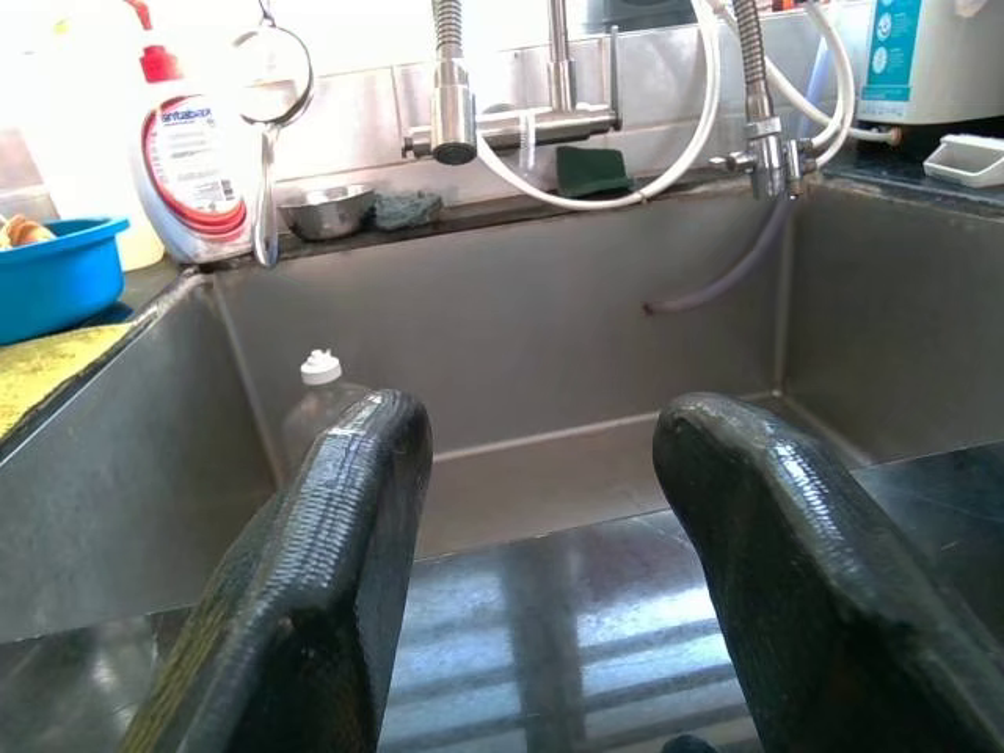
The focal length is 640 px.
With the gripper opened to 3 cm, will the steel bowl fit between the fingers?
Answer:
no
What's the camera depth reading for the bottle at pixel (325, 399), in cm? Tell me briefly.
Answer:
Roughly 46.4 cm from the viewpoint.
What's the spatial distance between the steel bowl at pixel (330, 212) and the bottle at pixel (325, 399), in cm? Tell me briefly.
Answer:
About 15.9 cm.
